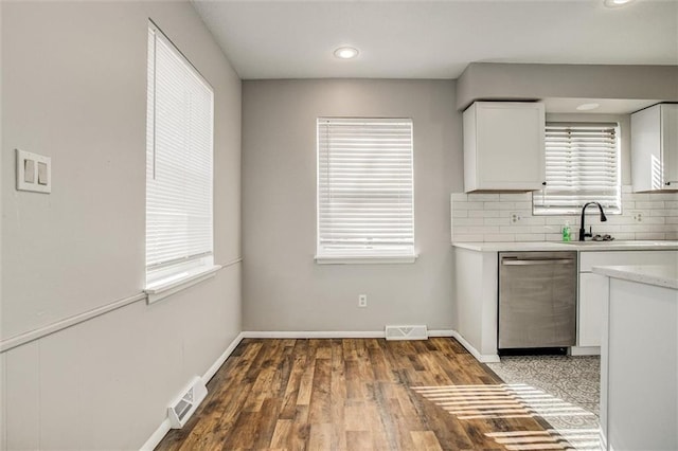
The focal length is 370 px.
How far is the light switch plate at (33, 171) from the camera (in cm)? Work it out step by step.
Endpoints: (32, 152), (32, 192)
Actual size ≈ 11.8 cm
Apparent size = 192 − 152 = 40 px
Depth = focal length × actual size ÷ apparent size = 370 × 11.8 ÷ 40 = 109.2 cm
